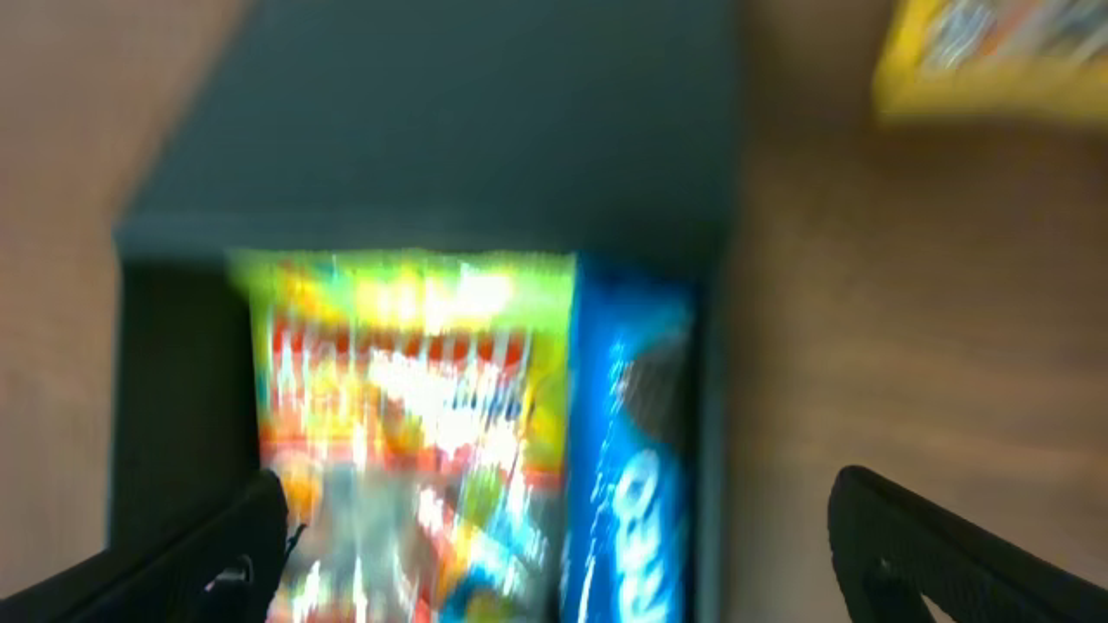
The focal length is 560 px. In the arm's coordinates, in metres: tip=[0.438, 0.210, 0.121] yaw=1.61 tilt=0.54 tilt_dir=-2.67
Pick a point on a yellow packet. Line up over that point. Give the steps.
Yellow packet: at (1003, 51)
Where the gripper would land: (617, 433)
Offset right in the image ≈ 0.124 m
Offset up in the image ≈ 0.126 m
Image right, in the arm's axes = (cos(yaw), sin(yaw)) = (cos(1.61), sin(1.61)) = (-0.039, 0.999)
Image up, in the arm's axes = (-sin(yaw), cos(yaw)) = (-0.999, -0.039)
Move = offset right × image right + offset up × image up = 0.124 × (-0.039, 0.999) + 0.126 × (-0.999, -0.039) = (-0.131, 0.119) m
Goal = tip + move = (0.438, 0.210) + (-0.131, 0.119) = (0.307, 0.329) m
Length of the move = √((-0.131)² + 0.119²) = 0.177 m
Lined up already (within 0.02 m)? 0.177 ≥ 0.02, so no
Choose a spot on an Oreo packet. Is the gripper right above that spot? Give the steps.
Oreo packet: at (641, 468)
Where the gripper would land: (617, 433)
Offset right in the image ≈ 0.008 m
Offset up in the image ≈ -0.010 m
Image right, in the arm's axes = (cos(yaw), sin(yaw)) = (cos(1.61), sin(1.61)) = (-0.039, 0.999)
Image up, in the arm's axes = (-sin(yaw), cos(yaw)) = (-0.999, -0.039)
Move = offset right × image right + offset up × image up = 0.008 × (-0.039, 0.999) + (-0.010) × (-0.999, -0.039) = (0.010, 0.008) m
Goal = tip + move = (0.438, 0.210) + (0.010, 0.008) = (0.448, 0.218) m
Length of the move = √(0.010² + 0.008²) = 0.013 m
Lined up (within 0.02 m)? 0.013 < 0.02, so yes
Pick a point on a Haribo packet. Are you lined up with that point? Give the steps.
Haribo packet: at (407, 431)
Where the gripper would land: (617, 433)
Offset right in the image ≈ -0.087 m
Offset up in the image ≈ -0.007 m
Image right, in the arm's axes = (cos(yaw), sin(yaw)) = (cos(1.61), sin(1.61)) = (-0.039, 0.999)
Image up, in the arm's axes = (-sin(yaw), cos(yaw)) = (-0.999, -0.039)
Move = offset right × image right + offset up × image up = -0.087 × (-0.039, 0.999) + (-0.007) × (-0.999, -0.039) = (0.010, -0.087) m
Goal = tip + move = (0.438, 0.210) + (0.010, -0.087) = (0.448, 0.123) m
Length of the move = √(0.010² + (-0.087)²) = 0.088 m
Lined up (within 0.02 m)? 0.088 ≥ 0.02, so no
